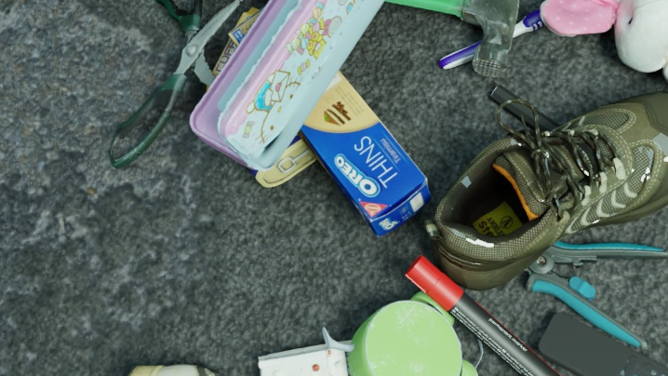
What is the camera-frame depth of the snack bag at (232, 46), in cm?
81.5
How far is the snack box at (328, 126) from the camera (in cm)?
69.1
